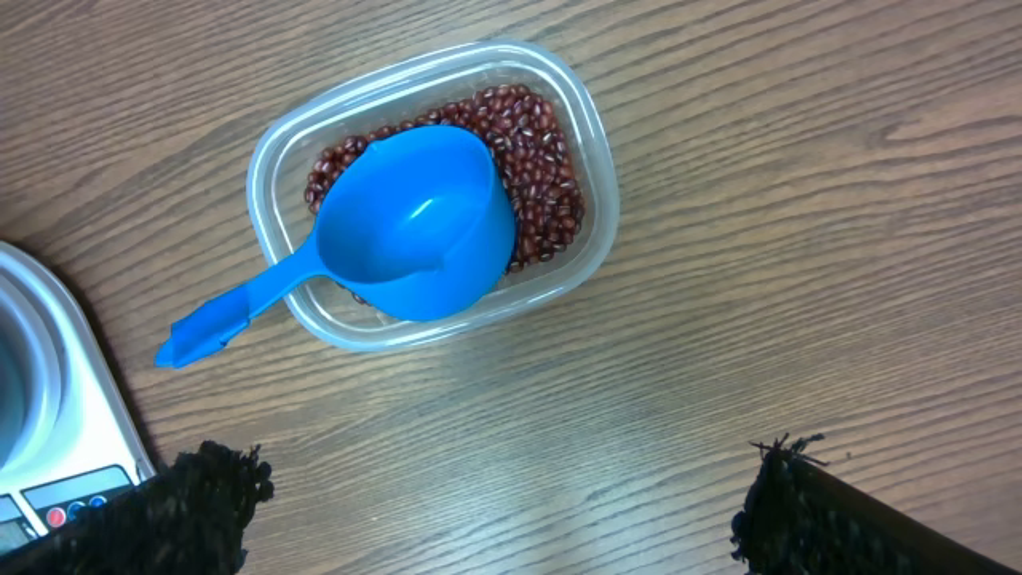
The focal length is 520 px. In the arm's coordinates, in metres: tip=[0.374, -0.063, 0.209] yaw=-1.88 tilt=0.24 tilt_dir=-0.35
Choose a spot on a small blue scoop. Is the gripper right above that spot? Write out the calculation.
Small blue scoop: pixel (409, 241)
Going straight down, the gripper lands at: (505, 302)
Offset right in the image: about -0.050 m
Offset up in the image: about 0.024 m
Image right, in the arm's axes = (cos(yaw), sin(yaw)) = (cos(-1.88), sin(-1.88)) = (-0.304, -0.953)
Image up, in the arm's axes = (-sin(yaw), cos(yaw)) = (0.953, -0.304)
Move = offset right * image right + offset up * image up = -0.050 * (-0.304, -0.953) + 0.024 * (0.953, -0.304) = (0.038, 0.040) m
Target = tip + move = (0.374, -0.063) + (0.038, 0.040) = (0.412, -0.023) m
Distance to move = sqrt(0.038^2 + 0.040^2) = 0.055 m
Lined up (within 0.02 m)? 0.055 >= 0.02, so no
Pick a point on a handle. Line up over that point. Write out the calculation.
Handle: pixel (203, 329)
Going straight down, the gripper lands at: (505, 302)
Offset right in the image: about -0.131 m
Offset up in the image: about -0.009 m
Image right, in the arm's axes = (cos(yaw), sin(yaw)) = (cos(-1.88), sin(-1.88)) = (-0.304, -0.953)
Image up, in the arm's axes = (-sin(yaw), cos(yaw)) = (0.953, -0.304)
Move = offset right * image right + offset up * image up = -0.131 * (-0.304, -0.953) + (-0.009) * (0.953, -0.304) = (0.031, 0.128) m
Target = tip + move = (0.374, -0.063) + (0.031, 0.128) = (0.405, 0.065) m
Distance to move = sqrt(0.031^2 + 0.128^2) = 0.132 m
Lined up before moving (within 0.02 m)? 0.132 >= 0.02, so no
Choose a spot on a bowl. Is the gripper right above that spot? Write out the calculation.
Bowl: pixel (435, 79)
Going straight down, the gripper lands at: (505, 302)
Offset right in the image: about -0.031 m
Offset up in the image: about 0.098 m
Image right, in the arm's axes = (cos(yaw), sin(yaw)) = (cos(-1.88), sin(-1.88)) = (-0.304, -0.953)
Image up, in the arm's axes = (-sin(yaw), cos(yaw)) = (0.953, -0.304)
Move = offset right * image right + offset up * image up = -0.031 * (-0.304, -0.953) + 0.098 * (0.953, -0.304) = (0.103, 0.000) m
Target = tip + move = (0.374, -0.063) + (0.103, 0.000) = (0.477, -0.063) m
Distance to move = sqrt(0.103^2 + 0.000^2) = 0.103 m
Lined up (within 0.02 m)? 0.103 >= 0.02, so no
